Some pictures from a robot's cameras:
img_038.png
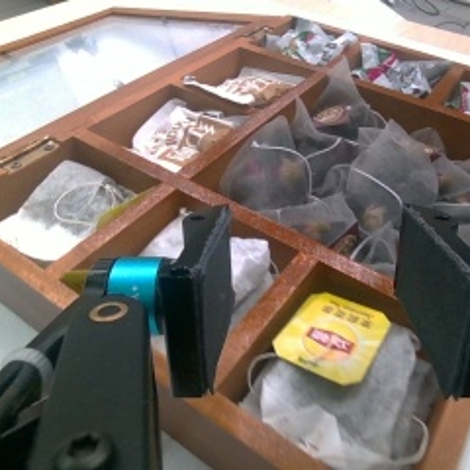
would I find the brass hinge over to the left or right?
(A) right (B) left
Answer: (B)
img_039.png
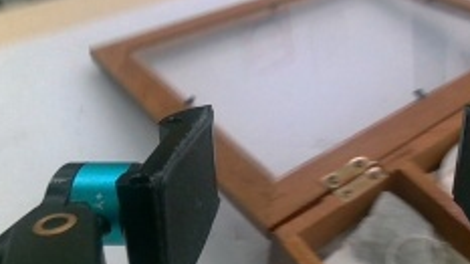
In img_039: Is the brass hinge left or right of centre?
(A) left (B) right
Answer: (B)
